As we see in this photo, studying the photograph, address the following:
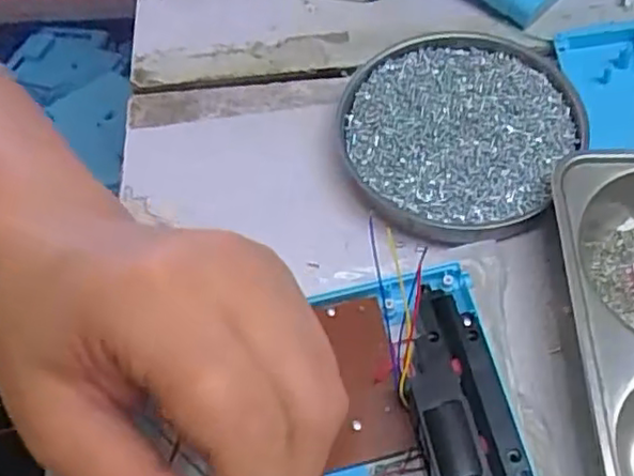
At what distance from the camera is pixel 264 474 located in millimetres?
169

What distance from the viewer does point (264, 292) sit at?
19.4 cm

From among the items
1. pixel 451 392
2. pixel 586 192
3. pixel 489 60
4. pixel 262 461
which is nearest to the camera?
pixel 262 461

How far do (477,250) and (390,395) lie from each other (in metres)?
0.08

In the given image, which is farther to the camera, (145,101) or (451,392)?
(145,101)

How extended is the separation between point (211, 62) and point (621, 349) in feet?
0.97

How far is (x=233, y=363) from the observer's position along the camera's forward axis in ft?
0.57

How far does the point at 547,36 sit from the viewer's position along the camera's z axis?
1.390ft

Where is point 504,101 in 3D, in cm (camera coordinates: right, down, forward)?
(10.9, -8.0, 38.9)

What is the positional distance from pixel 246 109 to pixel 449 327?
205mm

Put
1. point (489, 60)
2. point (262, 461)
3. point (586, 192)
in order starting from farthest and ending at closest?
point (489, 60), point (586, 192), point (262, 461)

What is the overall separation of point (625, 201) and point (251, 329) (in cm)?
24.2

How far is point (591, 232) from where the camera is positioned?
1.131 feet

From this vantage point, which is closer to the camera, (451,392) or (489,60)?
(451,392)

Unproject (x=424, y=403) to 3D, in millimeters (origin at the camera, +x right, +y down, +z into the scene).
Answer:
(40, 61, 250)

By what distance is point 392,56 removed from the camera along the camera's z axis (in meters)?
0.41

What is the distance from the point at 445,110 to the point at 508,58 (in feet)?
0.17

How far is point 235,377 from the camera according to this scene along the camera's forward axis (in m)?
0.17

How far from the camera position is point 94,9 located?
4.334 ft

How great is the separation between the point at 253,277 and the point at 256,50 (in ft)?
0.90

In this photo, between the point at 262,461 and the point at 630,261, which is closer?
the point at 262,461

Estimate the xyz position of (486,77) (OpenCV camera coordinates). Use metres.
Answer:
(0.101, -0.096, 0.399)

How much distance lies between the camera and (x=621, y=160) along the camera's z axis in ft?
1.09
